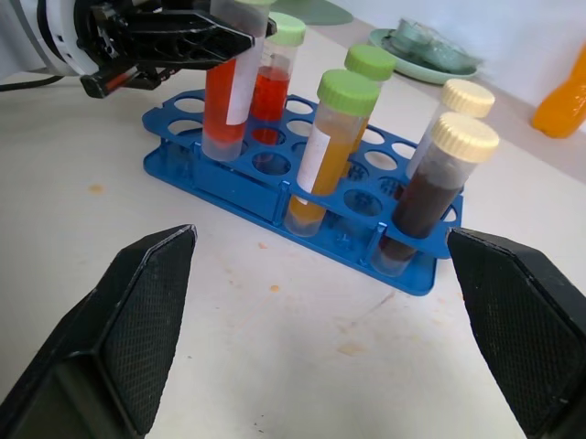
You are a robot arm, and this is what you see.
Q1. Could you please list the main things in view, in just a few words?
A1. Capped tubes, blue rack, robot grippers, dishes, orange container

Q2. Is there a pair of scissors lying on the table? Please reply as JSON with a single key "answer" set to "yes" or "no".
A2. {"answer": "no"}

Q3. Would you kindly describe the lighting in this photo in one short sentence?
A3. The scene is brightly and fairly evenly lit.

Q4. How far is the blue rack at (238,187) beyond the red-filled tube at (224,91) as seen from the camera, in millimetres? Number only.
A4. 49

Q5. Estimate the real-world distance between the brown tube at (424,197) and the red-filled tube at (224,91). (in millimetres) Number only.
A5. 135

